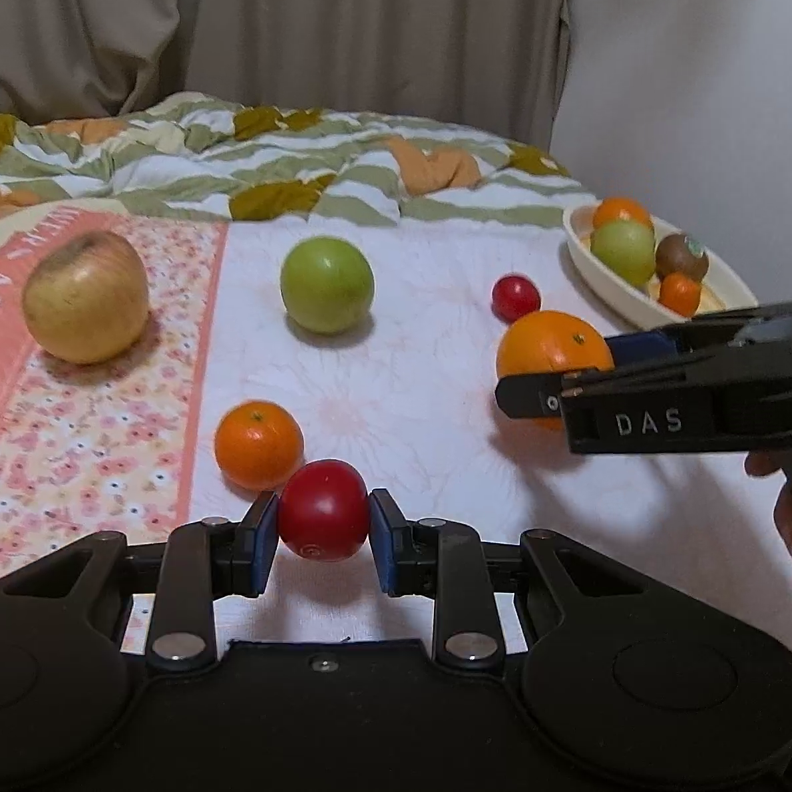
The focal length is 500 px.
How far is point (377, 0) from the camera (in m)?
1.05
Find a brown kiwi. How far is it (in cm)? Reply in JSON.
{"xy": [678, 252], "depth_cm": 33.8}
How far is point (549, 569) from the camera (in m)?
0.08
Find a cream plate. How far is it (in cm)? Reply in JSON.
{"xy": [726, 291], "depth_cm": 34.5}
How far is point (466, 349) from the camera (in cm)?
28.1
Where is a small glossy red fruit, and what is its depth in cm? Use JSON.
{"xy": [323, 514], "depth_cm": 13.9}
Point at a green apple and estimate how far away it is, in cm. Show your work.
Position in the image: (327, 279)
Endpoints: (327, 236), (327, 334)
Size in the image = 334 - 236 = 98 px
True size ≈ 5.4 cm
Depth = focal length · true size / size in the image = 500 · 5.4 / 98 = 27.6 cm
